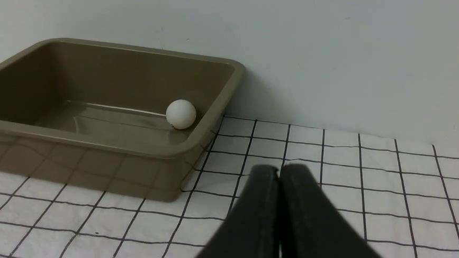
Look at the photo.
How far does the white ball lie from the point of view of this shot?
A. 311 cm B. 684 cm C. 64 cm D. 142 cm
C
